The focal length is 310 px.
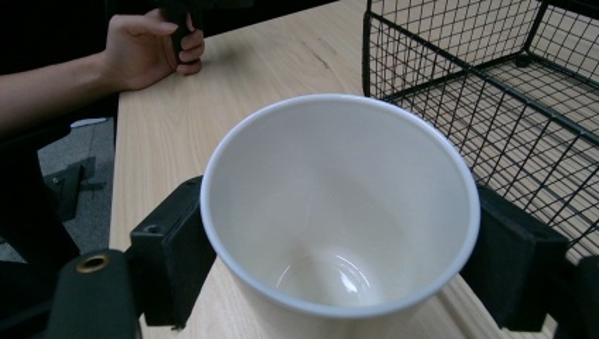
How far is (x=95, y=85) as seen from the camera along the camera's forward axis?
0.381 metres

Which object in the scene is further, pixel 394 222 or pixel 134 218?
pixel 134 218

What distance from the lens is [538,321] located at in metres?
0.067

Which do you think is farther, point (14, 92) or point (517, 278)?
point (14, 92)

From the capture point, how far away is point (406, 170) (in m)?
0.097

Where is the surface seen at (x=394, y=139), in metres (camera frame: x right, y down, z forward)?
(0.030, -0.010, 0.095)

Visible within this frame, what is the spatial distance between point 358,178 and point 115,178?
273 millimetres

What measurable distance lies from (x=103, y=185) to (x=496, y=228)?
1.491m

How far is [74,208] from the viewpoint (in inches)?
46.90

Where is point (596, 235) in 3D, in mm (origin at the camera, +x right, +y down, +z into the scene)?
(197, 43, 202)

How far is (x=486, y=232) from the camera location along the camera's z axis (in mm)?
75

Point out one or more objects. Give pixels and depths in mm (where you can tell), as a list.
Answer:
- empty cup (339, 212): 131 mm
- basket (495, 69)

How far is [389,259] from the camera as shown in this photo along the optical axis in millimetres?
120

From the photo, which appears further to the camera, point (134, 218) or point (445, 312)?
point (134, 218)

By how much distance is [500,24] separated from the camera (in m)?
0.409

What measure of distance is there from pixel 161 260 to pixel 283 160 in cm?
5.3

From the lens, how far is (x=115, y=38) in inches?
13.72

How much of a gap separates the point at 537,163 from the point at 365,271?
20.3 centimetres
